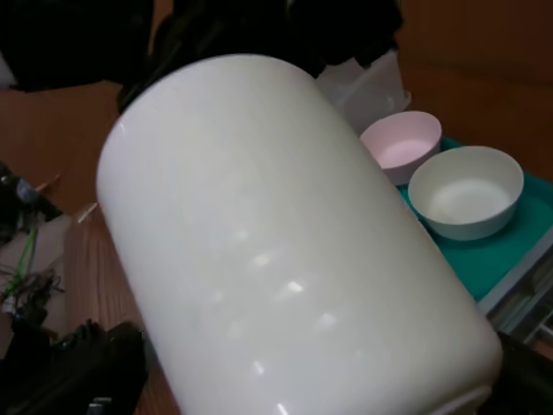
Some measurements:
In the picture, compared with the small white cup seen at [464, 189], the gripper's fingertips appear lower.
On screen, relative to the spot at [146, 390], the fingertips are higher.
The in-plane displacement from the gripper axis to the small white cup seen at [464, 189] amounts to 185mm to the right and 92mm down.
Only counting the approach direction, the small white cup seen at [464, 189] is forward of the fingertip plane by 335mm.
